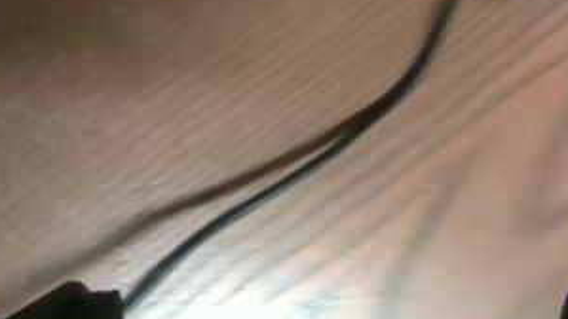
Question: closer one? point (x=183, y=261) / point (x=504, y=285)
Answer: Point (x=183, y=261).

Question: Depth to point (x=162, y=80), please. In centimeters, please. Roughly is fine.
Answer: About 23 cm.

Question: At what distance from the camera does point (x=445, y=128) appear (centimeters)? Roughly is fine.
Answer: About 26 cm.

